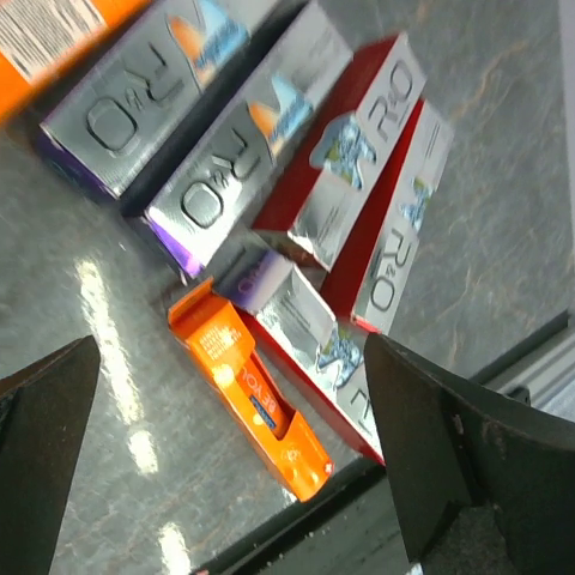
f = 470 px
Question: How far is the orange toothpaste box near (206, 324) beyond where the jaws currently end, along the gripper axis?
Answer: Still 0.084 metres.

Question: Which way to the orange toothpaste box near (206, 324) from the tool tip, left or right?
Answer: The answer is left.

